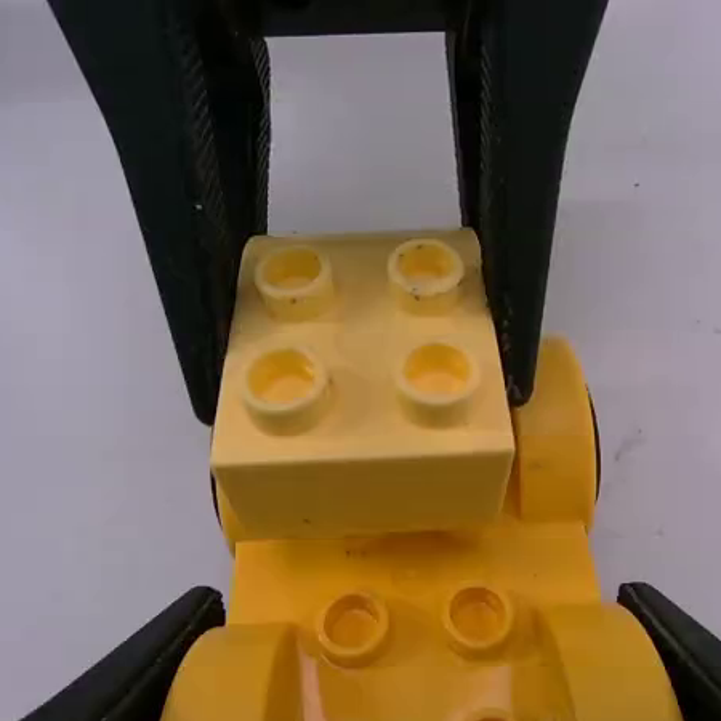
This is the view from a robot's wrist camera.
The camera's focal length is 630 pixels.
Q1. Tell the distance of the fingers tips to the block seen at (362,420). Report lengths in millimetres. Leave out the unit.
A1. 40

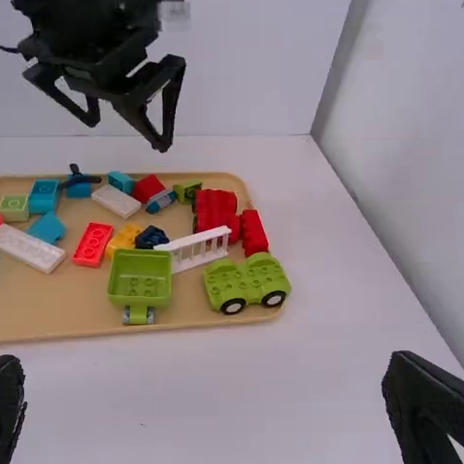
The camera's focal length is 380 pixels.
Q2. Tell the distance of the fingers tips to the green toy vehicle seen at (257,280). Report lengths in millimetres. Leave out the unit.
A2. 343

